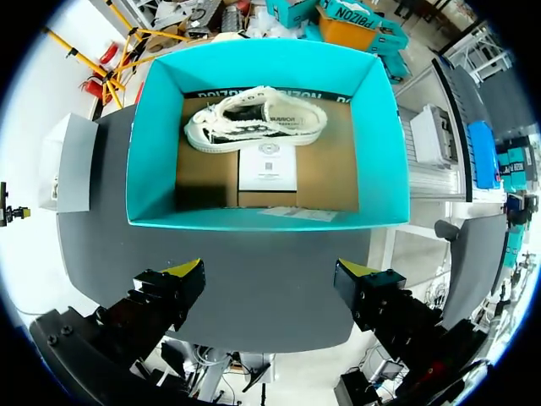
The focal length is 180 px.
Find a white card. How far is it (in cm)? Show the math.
Position in the image: (267, 165)
Endpoints: (238, 166), (295, 166)
Apparent size = 295 − 238 = 57 px
Actual size ≈ 11.2 cm
Depth = focal length × actual size ÷ apparent size = 180 × 11.2 ÷ 57 = 35.4 cm
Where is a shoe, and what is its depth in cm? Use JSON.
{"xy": [279, 116], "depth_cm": 30.9}
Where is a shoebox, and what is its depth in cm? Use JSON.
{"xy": [183, 188], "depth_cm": 34.2}
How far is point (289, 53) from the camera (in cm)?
22.0
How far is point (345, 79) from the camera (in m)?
0.265
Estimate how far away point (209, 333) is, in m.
0.351
